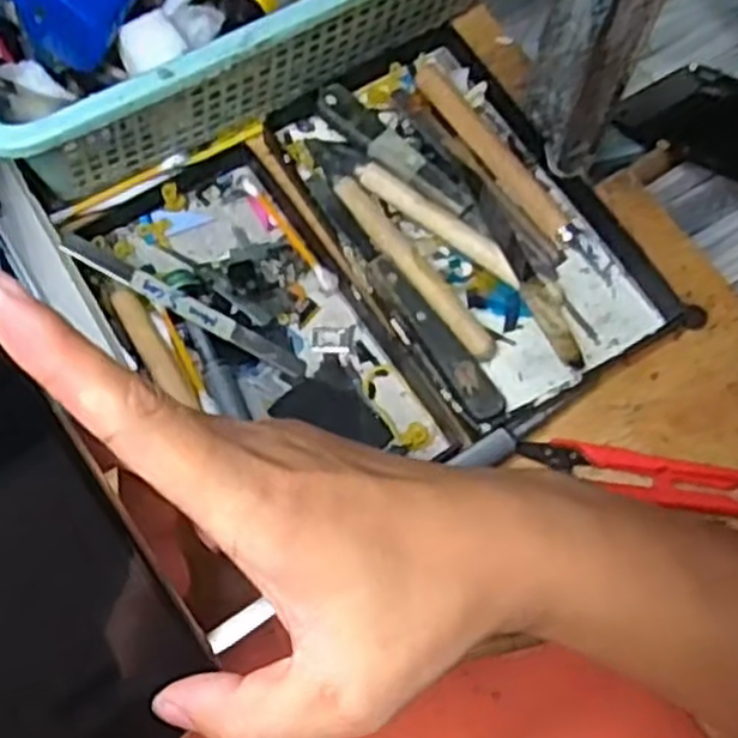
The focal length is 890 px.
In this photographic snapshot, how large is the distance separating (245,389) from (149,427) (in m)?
0.158

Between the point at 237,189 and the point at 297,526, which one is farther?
the point at 237,189

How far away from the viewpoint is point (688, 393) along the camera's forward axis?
39.3 centimetres

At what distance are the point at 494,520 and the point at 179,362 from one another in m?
0.171

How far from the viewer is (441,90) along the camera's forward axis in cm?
43.7

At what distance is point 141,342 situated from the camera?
1.228 ft

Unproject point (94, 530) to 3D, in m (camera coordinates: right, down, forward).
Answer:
(-0.079, 0.046, 0.246)

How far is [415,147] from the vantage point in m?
0.434

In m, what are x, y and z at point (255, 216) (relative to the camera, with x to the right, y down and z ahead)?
(-0.052, -0.067, 0.417)

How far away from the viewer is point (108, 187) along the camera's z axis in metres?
0.416

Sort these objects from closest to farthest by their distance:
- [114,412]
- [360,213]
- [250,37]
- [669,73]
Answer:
1. [114,412]
2. [250,37]
3. [360,213]
4. [669,73]

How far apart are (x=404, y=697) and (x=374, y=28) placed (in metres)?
0.301

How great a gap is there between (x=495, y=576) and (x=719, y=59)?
0.440 meters

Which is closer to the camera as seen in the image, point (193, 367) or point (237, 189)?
point (193, 367)

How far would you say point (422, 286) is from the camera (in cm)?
39.8

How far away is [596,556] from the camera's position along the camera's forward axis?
0.858 ft

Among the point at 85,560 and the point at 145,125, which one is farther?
the point at 145,125

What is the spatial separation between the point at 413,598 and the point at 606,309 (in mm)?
202

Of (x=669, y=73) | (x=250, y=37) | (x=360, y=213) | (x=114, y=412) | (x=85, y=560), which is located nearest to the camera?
(x=114, y=412)

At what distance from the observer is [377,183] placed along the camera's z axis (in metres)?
0.416

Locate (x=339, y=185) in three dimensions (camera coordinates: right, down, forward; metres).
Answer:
(-0.015, -0.080, 0.417)

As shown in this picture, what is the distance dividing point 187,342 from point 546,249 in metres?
0.163

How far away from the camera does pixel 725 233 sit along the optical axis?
0.525 metres
